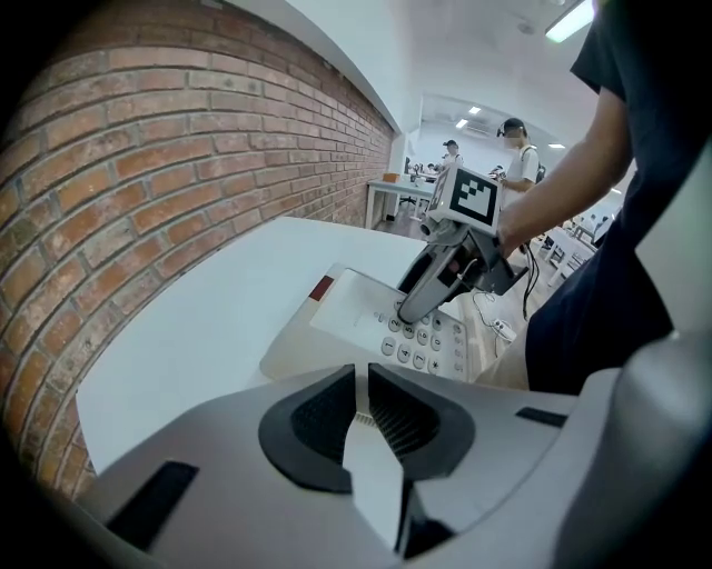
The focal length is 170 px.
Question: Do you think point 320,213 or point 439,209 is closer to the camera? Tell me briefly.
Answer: That would be point 439,209.

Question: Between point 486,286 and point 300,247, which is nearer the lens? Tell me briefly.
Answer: The nearer one is point 486,286.

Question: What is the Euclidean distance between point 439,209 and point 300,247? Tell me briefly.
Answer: roughly 36.7 cm

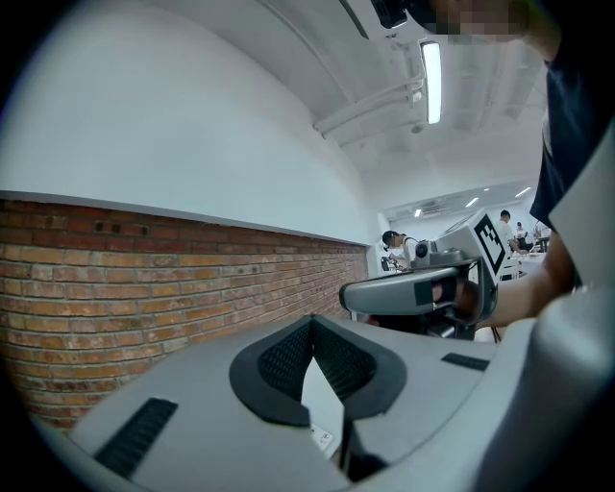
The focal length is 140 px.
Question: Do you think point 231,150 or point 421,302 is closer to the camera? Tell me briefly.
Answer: That would be point 421,302.

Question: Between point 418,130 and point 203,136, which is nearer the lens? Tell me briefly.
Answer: The nearer one is point 203,136.

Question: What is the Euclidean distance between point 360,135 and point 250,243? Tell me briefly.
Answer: roughly 234.2 cm

